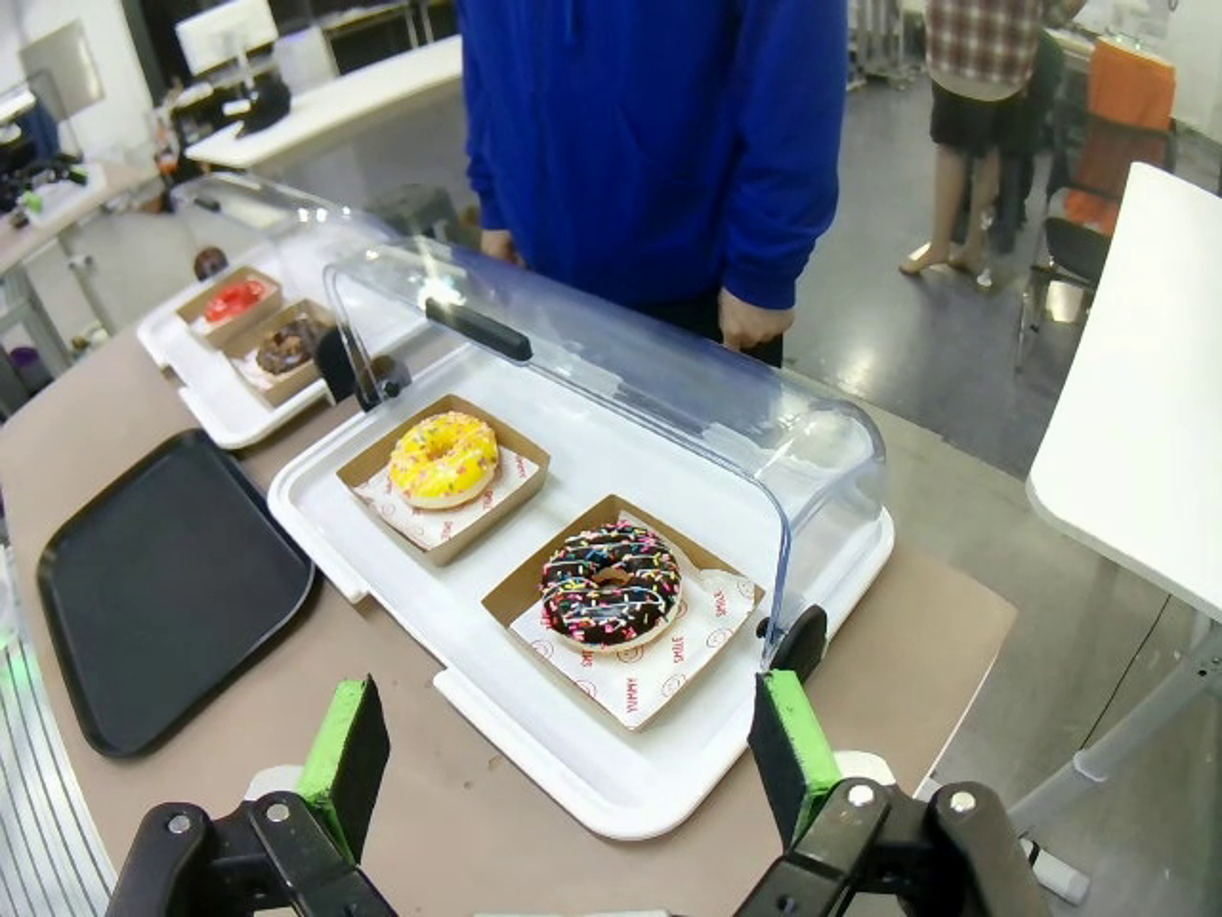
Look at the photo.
How wide is the yellow donut where the fingers would close on it? In mm, please. Leave out the unit. 94
What depth would a depth sensor at the camera report for the yellow donut? In mm, please. Leave out the unit. 548
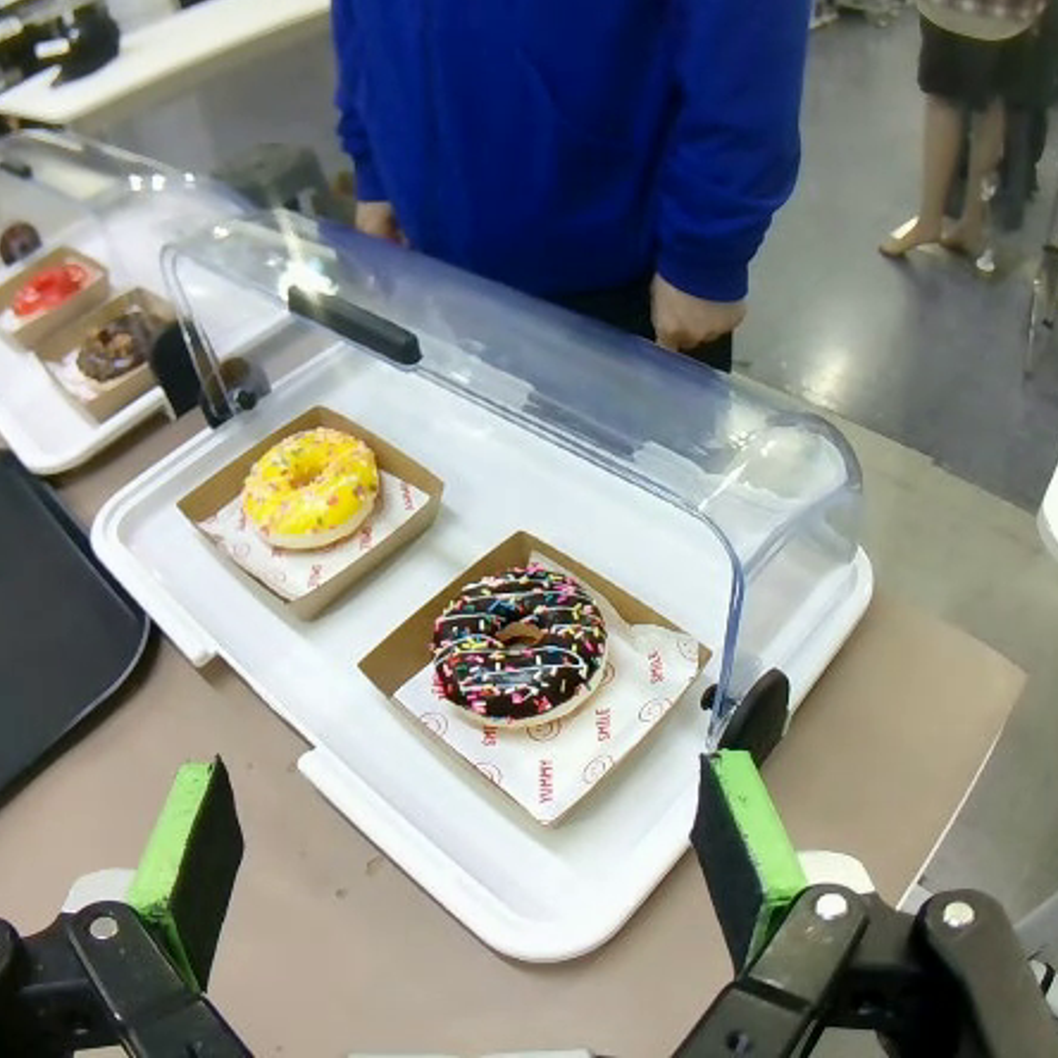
What depth would a depth sensor at the camera report for the yellow donut? In mm, please. Leave out the unit. 545
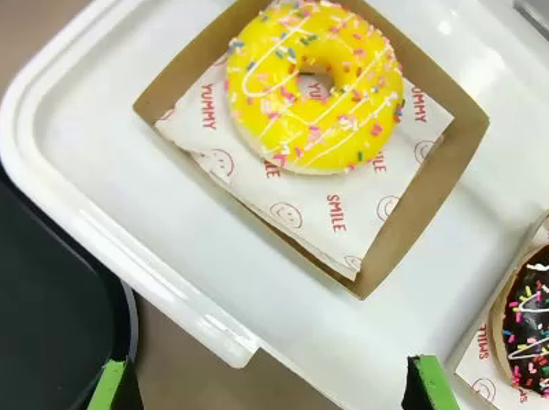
What depth would a depth sensor at the camera report for the yellow donut? In mm, please. Leave out the unit. 234
